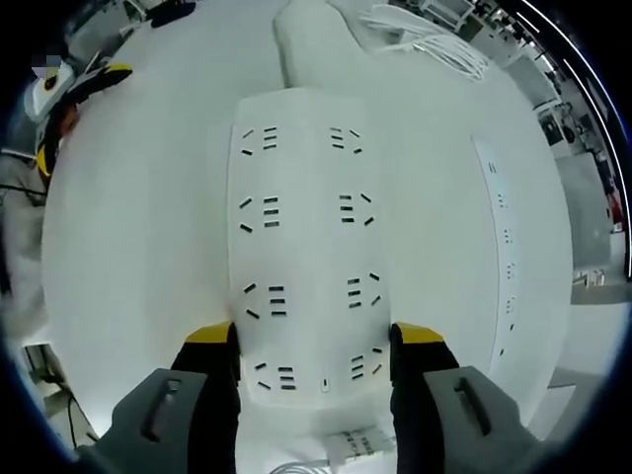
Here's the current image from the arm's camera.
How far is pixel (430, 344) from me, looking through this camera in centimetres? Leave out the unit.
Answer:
7.8
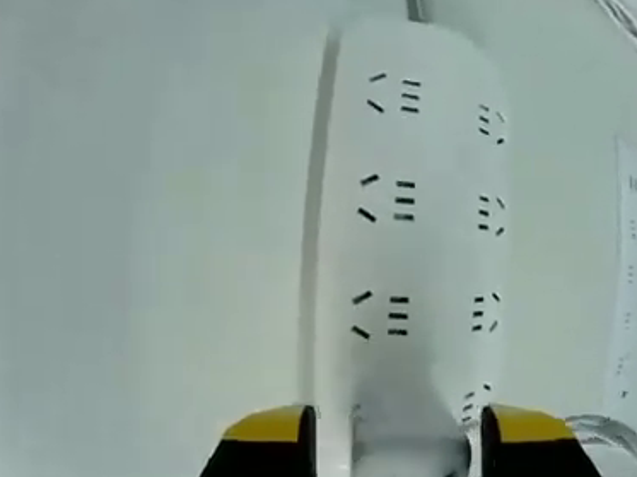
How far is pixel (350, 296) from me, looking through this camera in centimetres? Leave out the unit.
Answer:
13.3
